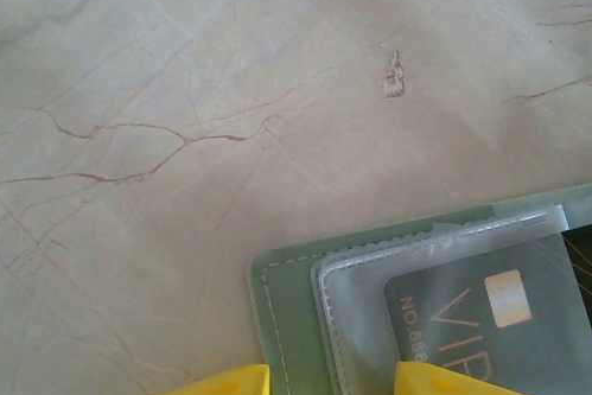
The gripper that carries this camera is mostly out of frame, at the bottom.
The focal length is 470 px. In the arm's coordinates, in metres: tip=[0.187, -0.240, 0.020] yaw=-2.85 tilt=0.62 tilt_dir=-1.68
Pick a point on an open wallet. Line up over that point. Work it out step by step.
Open wallet: at (281, 330)
Where the gripper would land: (328, 384)
Error right in the picture ≈ -0.009 m
Error up in the picture ≈ 0.011 m
Picture right, in the arm's axes = (cos(yaw), sin(yaw)) = (cos(-2.85), sin(-2.85)) = (-0.958, -0.287)
Picture up, in the arm's axes = (-sin(yaw), cos(yaw)) = (0.287, -0.958)
Move = error right × picture right + error up × picture up = -0.009 × (-0.958, -0.287) + 0.011 × (0.287, -0.958) = (0.012, -0.008) m
Target = tip + move = (0.187, -0.240) + (0.012, -0.008) = (0.199, -0.248) m
Length of the move = √(0.012² + (-0.008)²) = 0.014 m
Already lined up (within 0.02 m)? 0.014 < 0.02, so yes
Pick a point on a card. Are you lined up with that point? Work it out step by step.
Card: at (478, 336)
Where the gripper would land: (328, 384)
Error right in the picture ≈ 0.031 m
Error up in the picture ≈ 0.009 m
Picture right, in the arm's axes = (cos(yaw), sin(yaw)) = (cos(-2.85), sin(-2.85)) = (-0.958, -0.287)
Picture up, in the arm's axes = (-sin(yaw), cos(yaw)) = (0.287, -0.958)
Move = error right × picture right + error up × picture up = 0.031 × (-0.958, -0.287) + 0.009 × (0.287, -0.958) = (-0.027, -0.018) m
Target = tip + move = (0.187, -0.240) + (-0.027, -0.018) = (0.160, -0.258) m
Length of the move = √((-0.027)² + (-0.018)²) = 0.032 m
Lined up (within 0.02 m)? 0.032 ≥ 0.02, so no
